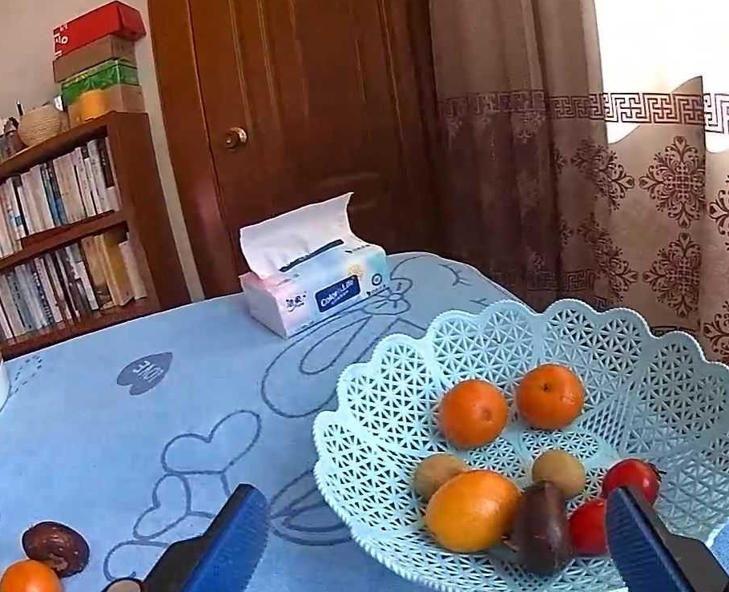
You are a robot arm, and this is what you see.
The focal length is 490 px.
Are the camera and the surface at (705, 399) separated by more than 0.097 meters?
Yes
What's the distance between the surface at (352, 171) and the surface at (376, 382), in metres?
1.217 meters
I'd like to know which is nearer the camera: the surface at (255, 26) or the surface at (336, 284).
The surface at (336, 284)
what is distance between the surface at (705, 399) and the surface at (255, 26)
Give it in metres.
1.449 meters
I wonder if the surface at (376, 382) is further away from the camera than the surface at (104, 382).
No
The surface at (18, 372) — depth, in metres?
0.504 meters
